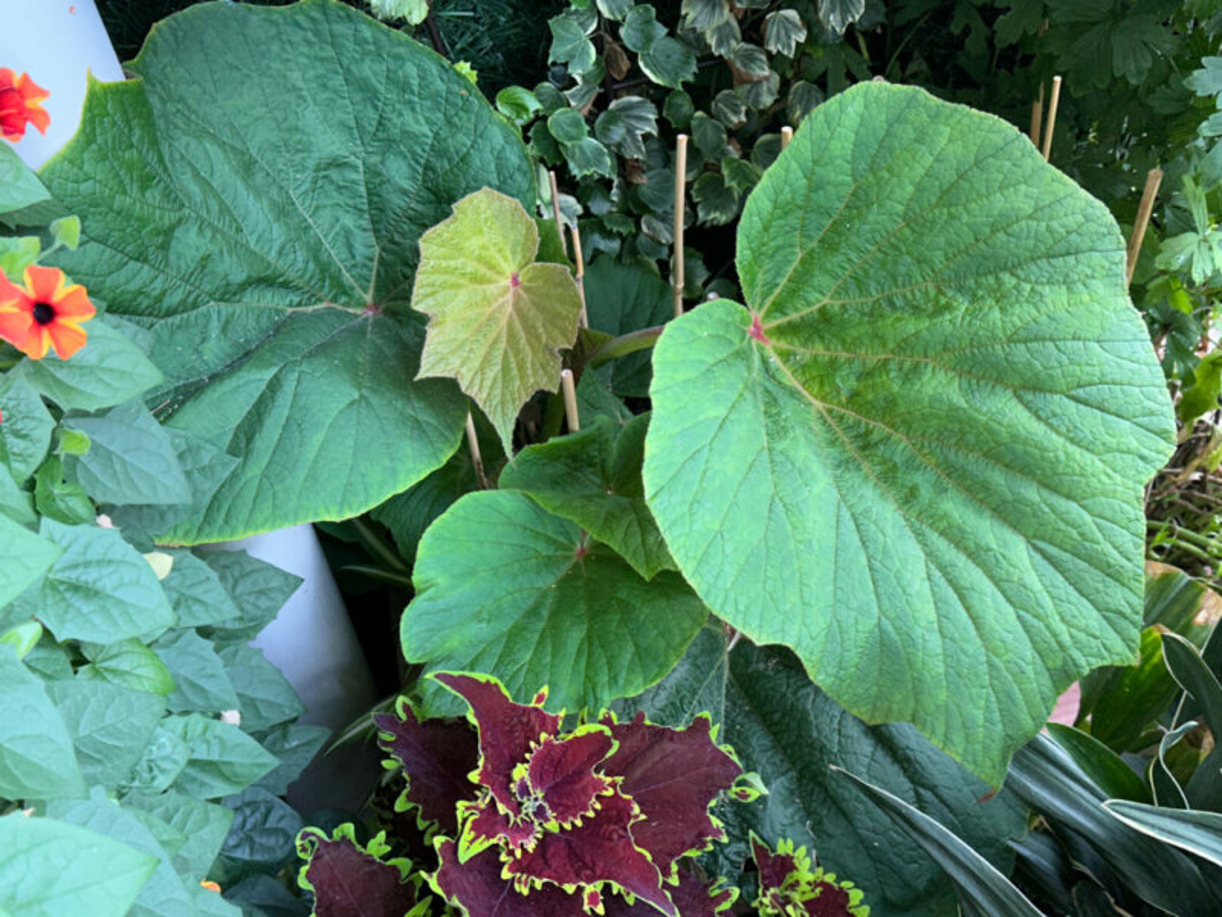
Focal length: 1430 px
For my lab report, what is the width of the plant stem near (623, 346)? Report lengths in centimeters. Close to 1.2 centimetres.
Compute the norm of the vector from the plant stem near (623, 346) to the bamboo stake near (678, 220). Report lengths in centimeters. About 11.9 centimetres, straight-line.
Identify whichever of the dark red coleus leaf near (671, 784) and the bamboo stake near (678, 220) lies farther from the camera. I'd go with the bamboo stake.
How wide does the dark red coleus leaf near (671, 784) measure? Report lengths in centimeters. Probably around 7.8 centimetres.
